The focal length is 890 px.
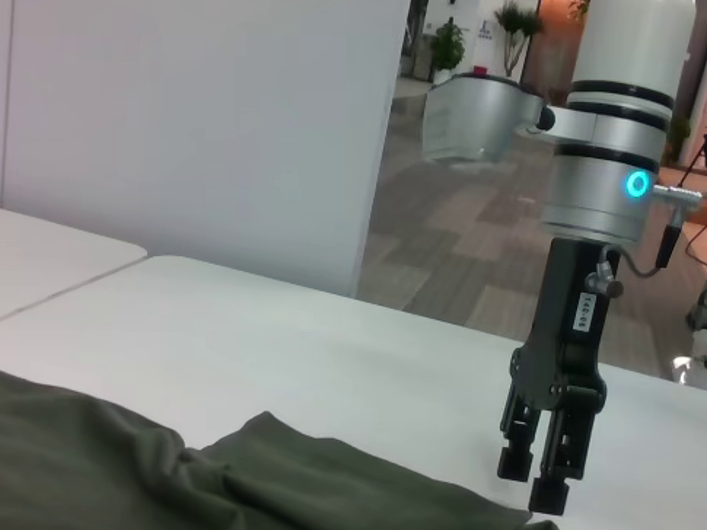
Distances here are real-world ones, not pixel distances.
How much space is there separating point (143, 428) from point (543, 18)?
23.195ft

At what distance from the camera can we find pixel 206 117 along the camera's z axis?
34.73 inches

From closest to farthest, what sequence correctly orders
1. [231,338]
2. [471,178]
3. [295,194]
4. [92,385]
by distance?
[92,385] → [231,338] → [295,194] → [471,178]

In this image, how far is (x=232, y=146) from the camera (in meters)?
0.884

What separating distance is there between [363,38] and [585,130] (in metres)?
0.411

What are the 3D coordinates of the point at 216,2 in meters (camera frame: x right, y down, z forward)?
(-0.128, -0.246, 0.851)

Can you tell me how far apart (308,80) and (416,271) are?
259.0 cm

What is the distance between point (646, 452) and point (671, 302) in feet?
10.268

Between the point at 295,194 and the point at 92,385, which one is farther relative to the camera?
the point at 295,194

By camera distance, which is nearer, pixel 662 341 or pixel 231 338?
pixel 231 338

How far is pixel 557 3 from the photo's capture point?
704.7 centimetres

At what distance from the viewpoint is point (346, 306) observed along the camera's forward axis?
822 millimetres

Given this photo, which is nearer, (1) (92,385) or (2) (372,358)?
(1) (92,385)

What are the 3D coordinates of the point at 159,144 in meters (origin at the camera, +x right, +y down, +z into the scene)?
(-0.193, -0.120, 0.901)

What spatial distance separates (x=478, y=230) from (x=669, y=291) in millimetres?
929

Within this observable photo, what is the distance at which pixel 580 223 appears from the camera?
1.503ft

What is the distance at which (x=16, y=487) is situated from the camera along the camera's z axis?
1.500ft

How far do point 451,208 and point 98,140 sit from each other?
3.738 m

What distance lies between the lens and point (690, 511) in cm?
55.1

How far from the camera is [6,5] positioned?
2.955 ft

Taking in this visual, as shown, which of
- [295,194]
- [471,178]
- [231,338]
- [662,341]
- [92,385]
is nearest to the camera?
[92,385]

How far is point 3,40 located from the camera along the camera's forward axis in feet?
2.990

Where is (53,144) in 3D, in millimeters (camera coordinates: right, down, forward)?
(-305, -122, 928)
